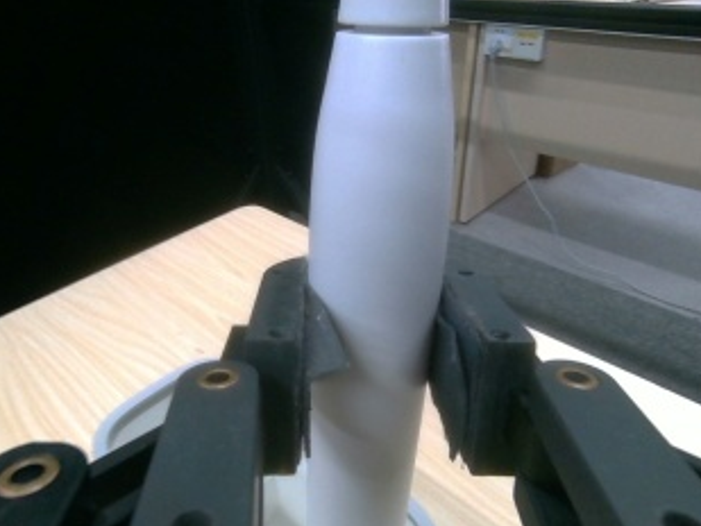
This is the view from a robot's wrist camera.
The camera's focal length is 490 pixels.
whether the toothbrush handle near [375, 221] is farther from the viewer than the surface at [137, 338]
No.
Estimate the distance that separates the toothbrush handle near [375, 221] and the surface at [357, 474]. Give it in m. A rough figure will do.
0.06 m.
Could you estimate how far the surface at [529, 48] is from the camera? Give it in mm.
1325 mm.
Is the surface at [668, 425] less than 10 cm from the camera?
No.
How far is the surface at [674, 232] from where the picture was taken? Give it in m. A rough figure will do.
1.63 m.
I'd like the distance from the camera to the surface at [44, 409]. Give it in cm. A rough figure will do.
36 cm.
